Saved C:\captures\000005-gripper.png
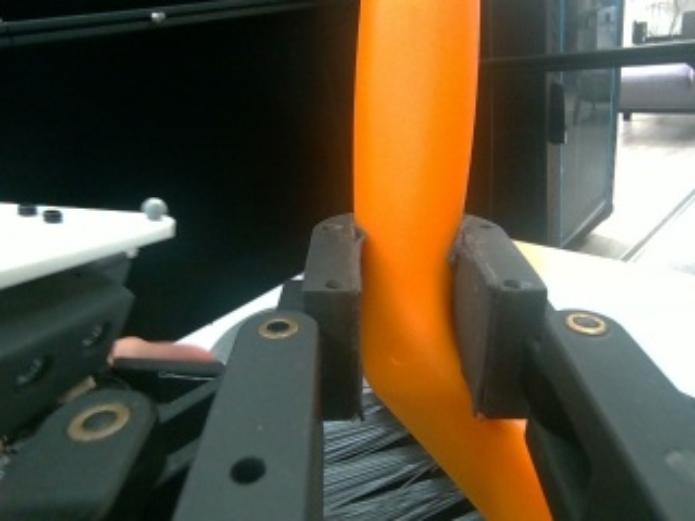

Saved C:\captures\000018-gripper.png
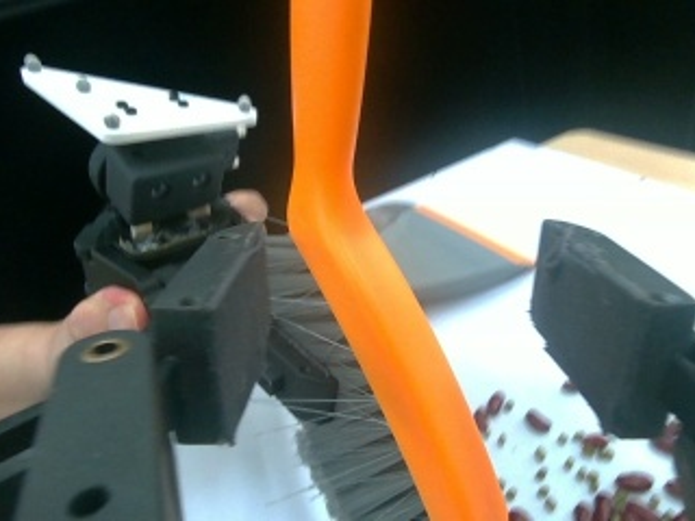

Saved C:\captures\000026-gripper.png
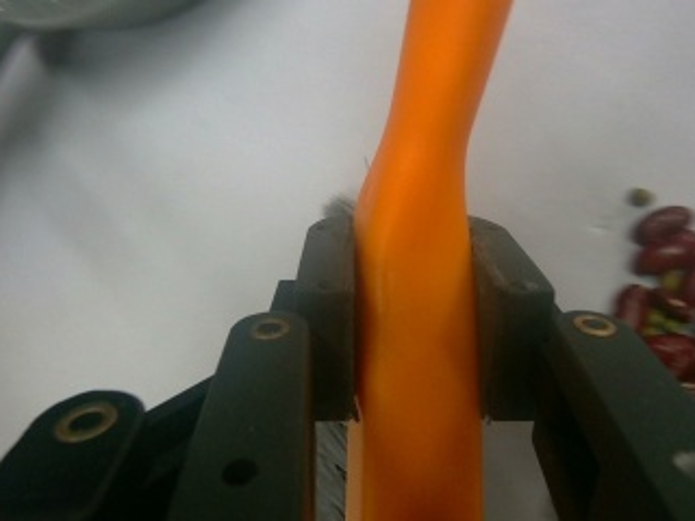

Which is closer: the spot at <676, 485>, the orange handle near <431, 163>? The spot at <676, 485>
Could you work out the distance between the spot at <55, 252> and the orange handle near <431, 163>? 19 centimetres
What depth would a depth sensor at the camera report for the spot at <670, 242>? 12 centimetres
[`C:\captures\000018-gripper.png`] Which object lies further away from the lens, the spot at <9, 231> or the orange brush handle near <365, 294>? The spot at <9, 231>
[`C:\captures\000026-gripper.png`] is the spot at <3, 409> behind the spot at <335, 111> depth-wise Yes
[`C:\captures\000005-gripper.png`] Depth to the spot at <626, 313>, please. 40 centimetres
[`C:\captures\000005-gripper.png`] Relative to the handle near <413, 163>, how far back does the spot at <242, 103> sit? 108 centimetres
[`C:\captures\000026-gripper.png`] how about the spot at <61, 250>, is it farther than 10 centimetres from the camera Yes
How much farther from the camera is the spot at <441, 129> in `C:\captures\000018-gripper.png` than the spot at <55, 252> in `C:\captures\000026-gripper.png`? 98 centimetres
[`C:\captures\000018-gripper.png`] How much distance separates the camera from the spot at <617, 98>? 127 centimetres
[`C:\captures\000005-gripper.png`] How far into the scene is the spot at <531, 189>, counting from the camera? 142 centimetres
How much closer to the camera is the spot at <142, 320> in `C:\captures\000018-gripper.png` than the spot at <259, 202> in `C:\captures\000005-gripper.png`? 107 centimetres
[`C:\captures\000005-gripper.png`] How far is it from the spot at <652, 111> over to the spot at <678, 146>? 42 centimetres
